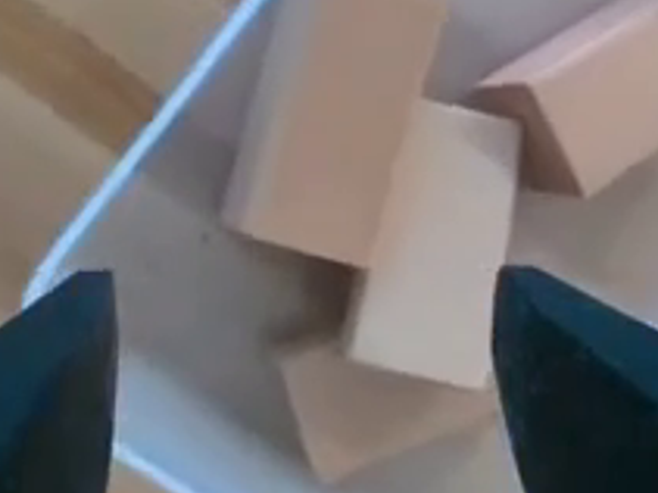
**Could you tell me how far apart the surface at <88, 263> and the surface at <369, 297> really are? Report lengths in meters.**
about 0.065 m

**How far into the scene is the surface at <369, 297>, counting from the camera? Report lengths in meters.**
about 0.216 m

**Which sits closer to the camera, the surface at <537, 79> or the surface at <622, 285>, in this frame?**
the surface at <537, 79>

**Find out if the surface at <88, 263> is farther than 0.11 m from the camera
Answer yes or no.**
yes

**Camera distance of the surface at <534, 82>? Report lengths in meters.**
about 0.222 m

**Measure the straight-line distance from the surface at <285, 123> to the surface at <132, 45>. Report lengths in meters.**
about 0.047 m

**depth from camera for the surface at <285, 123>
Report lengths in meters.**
about 0.204 m

